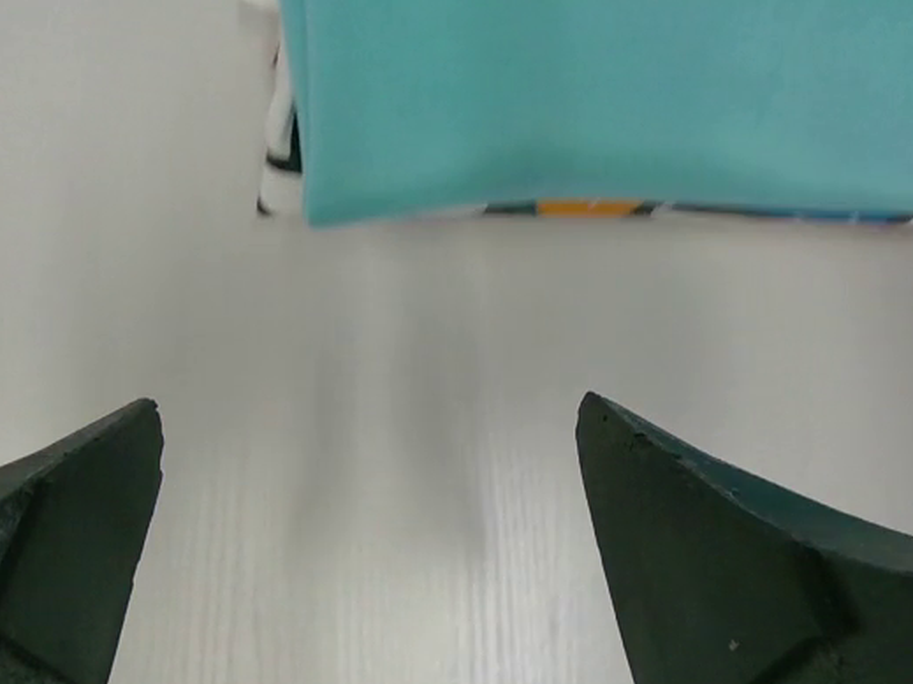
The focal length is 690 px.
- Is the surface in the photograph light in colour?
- Yes, the surface is pale grey or off-white.
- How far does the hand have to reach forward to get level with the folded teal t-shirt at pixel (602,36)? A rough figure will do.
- 11cm.
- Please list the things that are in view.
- Teal fabric, patterned material, pale surface, two dark gripper fingers
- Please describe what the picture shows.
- Two dark gripper fingers are held open above a pale surface, with a piece of teal fabric lying over some multicoloured material at the top of the view.
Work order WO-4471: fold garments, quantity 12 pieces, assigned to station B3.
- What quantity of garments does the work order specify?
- The work order specifies 12 pieces.
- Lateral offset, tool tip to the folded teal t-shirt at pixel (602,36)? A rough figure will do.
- 7cm right.
